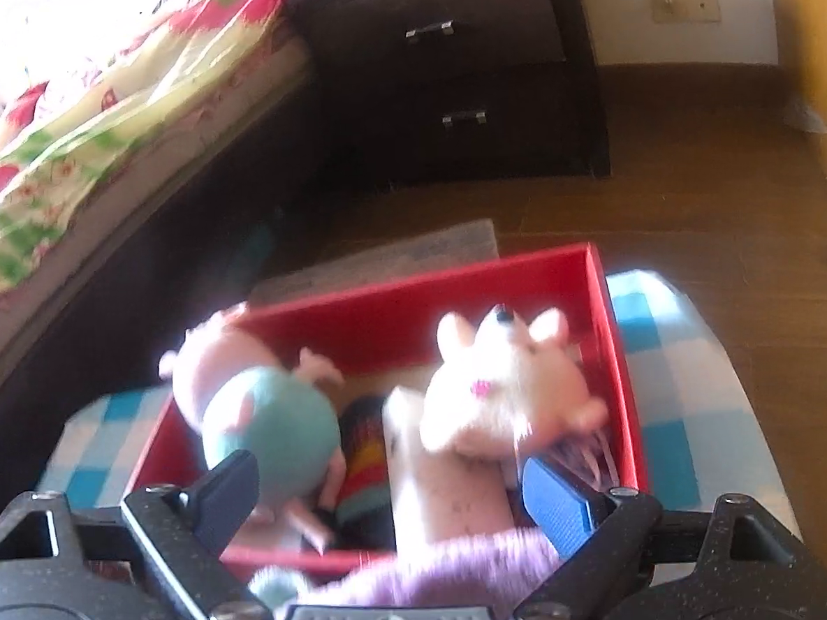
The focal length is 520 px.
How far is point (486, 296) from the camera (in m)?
0.318
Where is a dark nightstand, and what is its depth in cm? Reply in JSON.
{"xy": [457, 65], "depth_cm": 84.6}
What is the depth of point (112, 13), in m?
1.298
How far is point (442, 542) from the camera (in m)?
0.213
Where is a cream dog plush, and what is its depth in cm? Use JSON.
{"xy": [508, 392], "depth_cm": 22.6}
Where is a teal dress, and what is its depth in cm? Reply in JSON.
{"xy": [290, 433], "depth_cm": 25.6}
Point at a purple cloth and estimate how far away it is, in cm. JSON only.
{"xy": [499, 569], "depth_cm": 16.5}
